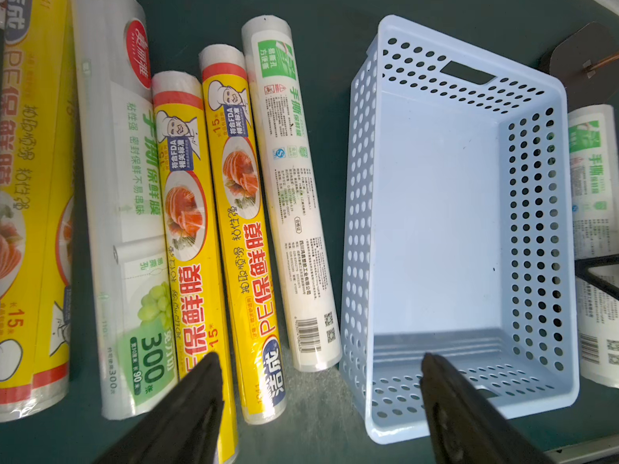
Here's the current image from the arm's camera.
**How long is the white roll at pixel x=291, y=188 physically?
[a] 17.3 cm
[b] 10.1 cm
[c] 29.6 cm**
[c]

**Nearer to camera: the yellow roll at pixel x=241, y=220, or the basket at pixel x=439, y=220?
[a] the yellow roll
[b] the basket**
[a]

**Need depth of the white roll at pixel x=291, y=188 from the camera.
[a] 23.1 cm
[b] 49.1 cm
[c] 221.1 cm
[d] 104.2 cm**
[a]

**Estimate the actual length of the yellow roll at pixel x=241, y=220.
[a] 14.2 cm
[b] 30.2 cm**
[b]

